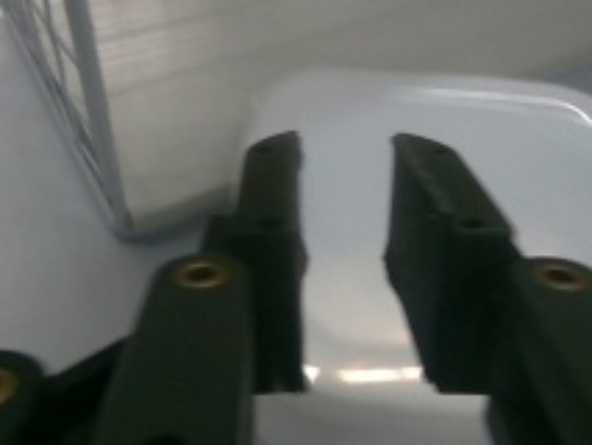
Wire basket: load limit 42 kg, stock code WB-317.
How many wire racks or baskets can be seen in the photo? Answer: Just one
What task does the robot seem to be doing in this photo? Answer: The robot seems to be reaching its open gripper towards a shiny, round-cornered object.
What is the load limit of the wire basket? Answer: The wire basket's load limit is 42 kg.
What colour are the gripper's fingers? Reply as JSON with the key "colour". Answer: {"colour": "black"}
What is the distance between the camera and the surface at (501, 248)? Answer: Looks like 8.3 centimetres.
